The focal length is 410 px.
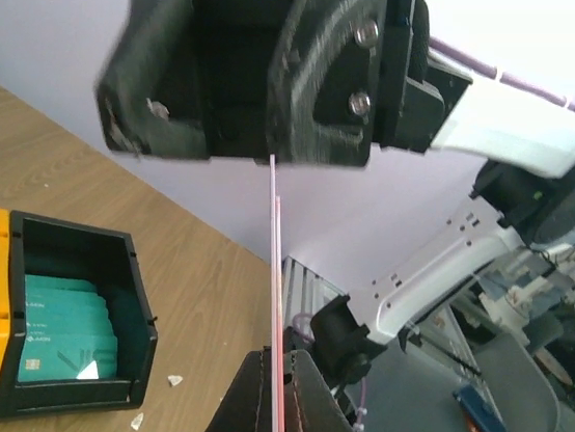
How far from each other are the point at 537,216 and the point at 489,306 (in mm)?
1154

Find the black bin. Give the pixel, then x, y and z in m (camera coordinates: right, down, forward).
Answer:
(138, 340), at (-0.141, 0.117, 0.376)

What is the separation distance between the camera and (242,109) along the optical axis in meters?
0.152

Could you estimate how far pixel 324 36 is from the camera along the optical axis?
0.296 feet

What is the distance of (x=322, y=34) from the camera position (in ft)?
0.296

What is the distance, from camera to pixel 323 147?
103 mm

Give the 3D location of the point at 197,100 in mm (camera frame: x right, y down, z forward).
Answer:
(-30, -39, 137)

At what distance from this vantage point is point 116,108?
0.081 meters

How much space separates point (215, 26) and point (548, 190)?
374 millimetres

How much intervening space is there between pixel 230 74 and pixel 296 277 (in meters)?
0.665

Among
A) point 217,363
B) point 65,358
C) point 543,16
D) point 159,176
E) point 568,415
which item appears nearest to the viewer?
point 65,358

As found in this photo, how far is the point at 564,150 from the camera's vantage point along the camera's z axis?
357 millimetres

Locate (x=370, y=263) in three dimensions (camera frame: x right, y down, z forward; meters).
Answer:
(0.166, 0.096, 0.827)

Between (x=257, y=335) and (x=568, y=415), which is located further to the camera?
(x=568, y=415)

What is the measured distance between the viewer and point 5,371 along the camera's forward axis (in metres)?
0.285

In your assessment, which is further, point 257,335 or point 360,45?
point 257,335

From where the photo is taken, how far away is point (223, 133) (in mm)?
157

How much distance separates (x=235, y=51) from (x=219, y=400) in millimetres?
420

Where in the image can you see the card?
[276, 277]
